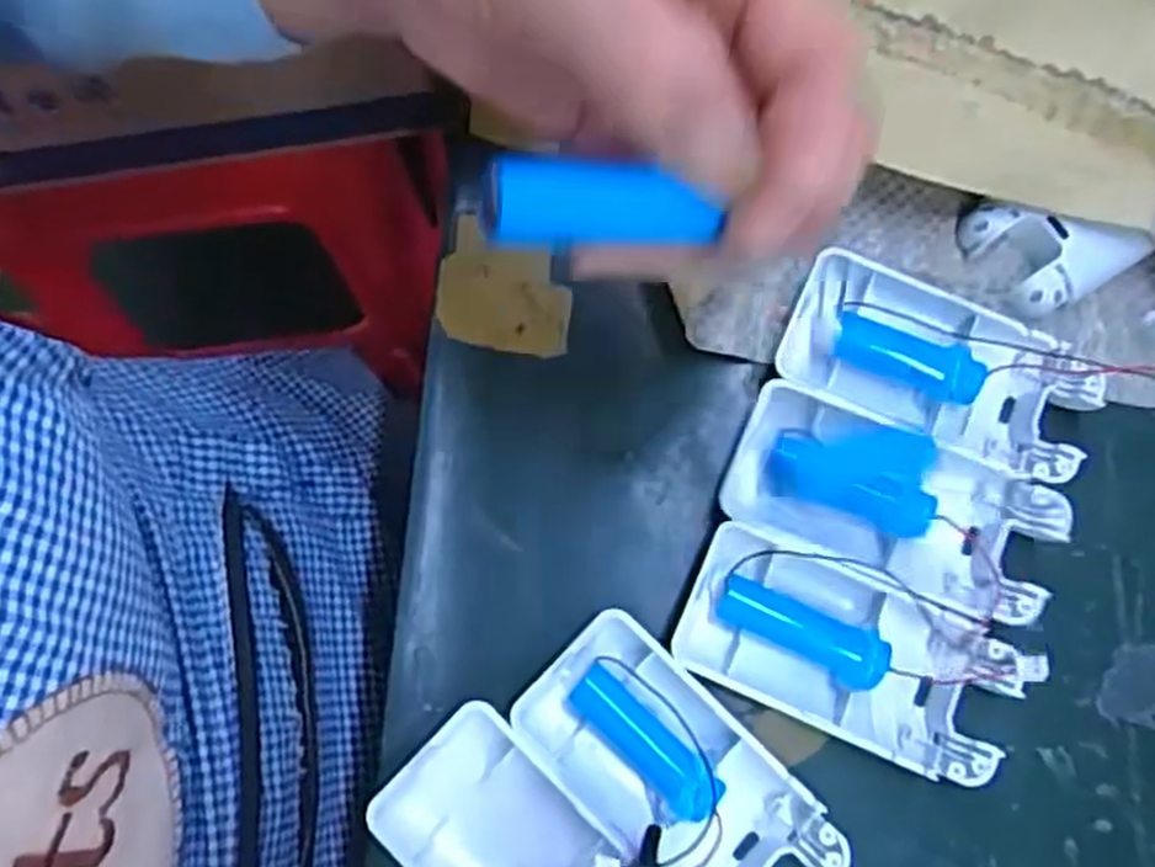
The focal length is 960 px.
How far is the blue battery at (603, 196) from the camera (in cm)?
18.6
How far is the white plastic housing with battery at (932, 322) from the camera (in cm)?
29.0
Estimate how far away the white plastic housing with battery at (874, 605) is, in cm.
27.3
